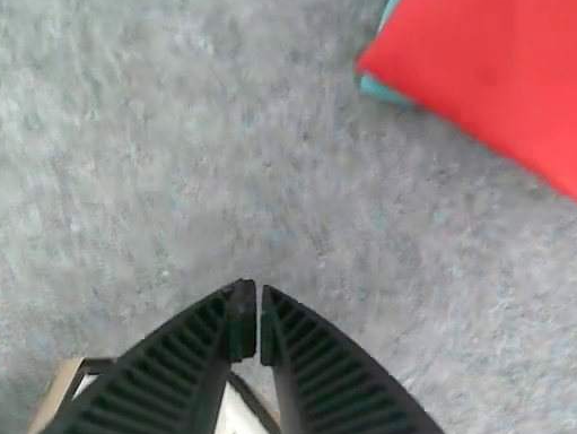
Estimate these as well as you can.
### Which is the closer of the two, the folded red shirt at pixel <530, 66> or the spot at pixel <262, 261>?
The folded red shirt at pixel <530, 66>

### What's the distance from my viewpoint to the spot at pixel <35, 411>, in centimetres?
25.2 centimetres

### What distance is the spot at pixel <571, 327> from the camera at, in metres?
0.247 metres

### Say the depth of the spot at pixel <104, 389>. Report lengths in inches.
3.5 inches

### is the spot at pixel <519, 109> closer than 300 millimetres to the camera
Yes

